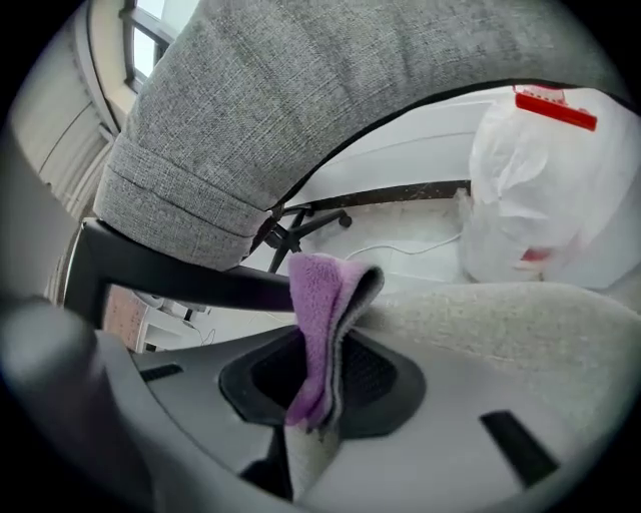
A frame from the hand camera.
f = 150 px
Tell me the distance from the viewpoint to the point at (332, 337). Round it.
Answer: 9 cm
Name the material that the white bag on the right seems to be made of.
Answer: Thin plastic
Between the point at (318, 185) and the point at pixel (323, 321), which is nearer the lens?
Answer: the point at pixel (323, 321)
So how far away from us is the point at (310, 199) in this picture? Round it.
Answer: 105 cm
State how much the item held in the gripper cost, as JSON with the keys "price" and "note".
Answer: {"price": null, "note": "The photo doesn't show what it cost."}
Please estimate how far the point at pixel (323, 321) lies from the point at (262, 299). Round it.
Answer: 7 cm
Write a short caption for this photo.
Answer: Gripper holding a purple and grey cloth
